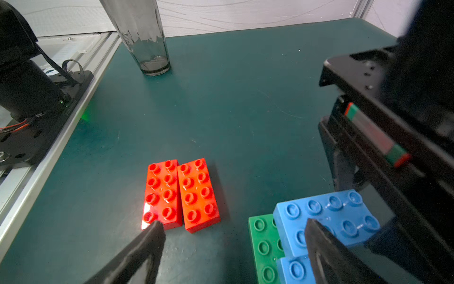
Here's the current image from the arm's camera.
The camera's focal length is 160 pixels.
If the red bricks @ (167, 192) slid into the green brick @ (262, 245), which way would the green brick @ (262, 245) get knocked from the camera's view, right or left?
Right.
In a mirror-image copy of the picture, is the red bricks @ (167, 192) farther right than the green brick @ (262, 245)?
Yes.
